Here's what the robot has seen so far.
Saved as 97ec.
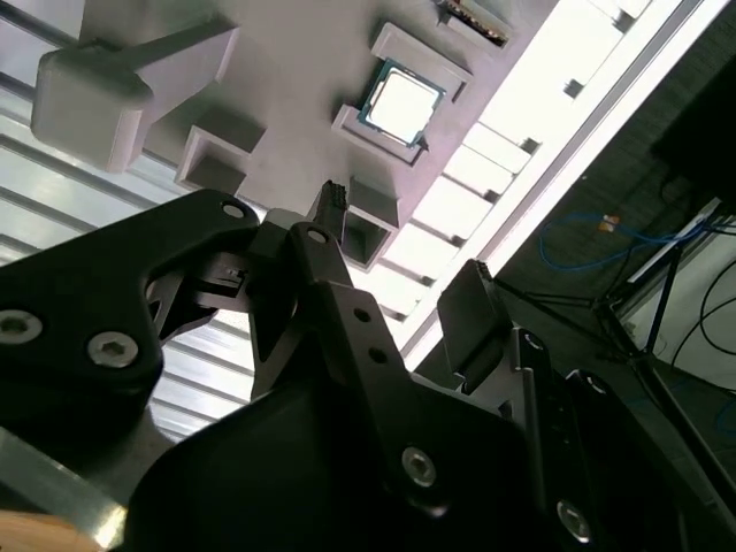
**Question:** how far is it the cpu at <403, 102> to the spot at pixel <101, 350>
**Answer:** Roughly 225 mm in a straight line.

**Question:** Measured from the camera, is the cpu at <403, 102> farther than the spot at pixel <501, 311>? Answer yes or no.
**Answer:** Yes.

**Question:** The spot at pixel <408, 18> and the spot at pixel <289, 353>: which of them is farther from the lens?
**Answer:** I think the spot at pixel <408, 18>.

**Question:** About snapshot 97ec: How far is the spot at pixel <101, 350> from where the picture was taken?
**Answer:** About 63 mm from the camera.

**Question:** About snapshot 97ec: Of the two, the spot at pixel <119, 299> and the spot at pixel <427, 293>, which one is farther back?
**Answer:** The spot at pixel <427, 293>, by depth.

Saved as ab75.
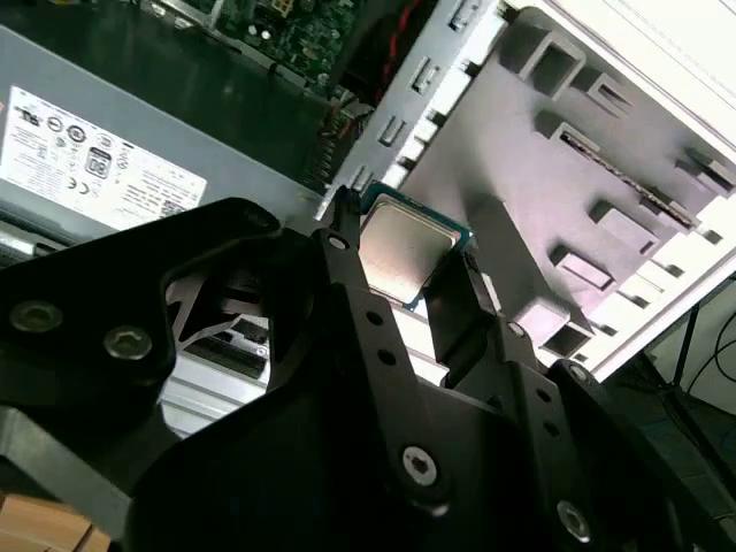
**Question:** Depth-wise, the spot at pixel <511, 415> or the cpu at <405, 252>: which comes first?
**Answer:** Pretty sure it's the spot at pixel <511, 415>.

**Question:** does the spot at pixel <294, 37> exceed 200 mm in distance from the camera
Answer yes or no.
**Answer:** Yes.

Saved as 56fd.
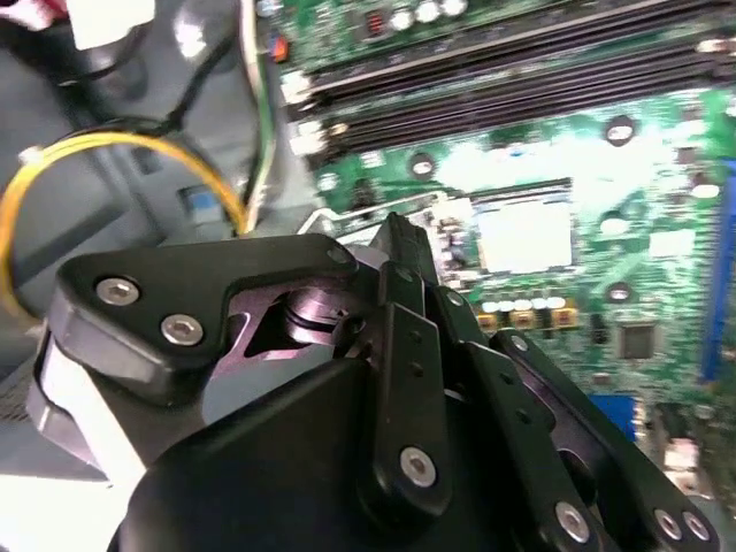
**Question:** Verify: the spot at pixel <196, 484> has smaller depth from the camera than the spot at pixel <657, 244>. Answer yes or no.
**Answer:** Yes.

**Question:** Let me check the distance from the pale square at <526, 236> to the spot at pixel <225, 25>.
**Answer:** roughly 155 mm

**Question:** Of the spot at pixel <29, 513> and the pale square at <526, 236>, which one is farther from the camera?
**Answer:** The pale square at <526, 236> lies farther out.

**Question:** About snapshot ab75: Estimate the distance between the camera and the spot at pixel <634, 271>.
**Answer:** Depth: 394 mm.

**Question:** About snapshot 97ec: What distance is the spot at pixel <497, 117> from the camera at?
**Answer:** 278 mm or so.

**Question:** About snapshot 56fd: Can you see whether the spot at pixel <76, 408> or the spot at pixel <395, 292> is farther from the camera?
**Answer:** That's the spot at pixel <395, 292>.

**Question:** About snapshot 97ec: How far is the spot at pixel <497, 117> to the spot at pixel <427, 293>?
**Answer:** Roughly 140 mm.

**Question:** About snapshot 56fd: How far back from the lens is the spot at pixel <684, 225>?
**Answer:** Close to 182 mm.

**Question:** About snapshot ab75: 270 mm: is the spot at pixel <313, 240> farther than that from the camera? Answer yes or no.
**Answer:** No.

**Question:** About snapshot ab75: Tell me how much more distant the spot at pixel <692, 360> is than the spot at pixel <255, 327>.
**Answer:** Around 1209 mm, I think.

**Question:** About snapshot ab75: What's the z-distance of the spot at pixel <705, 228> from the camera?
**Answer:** Estimated at 379 mm.

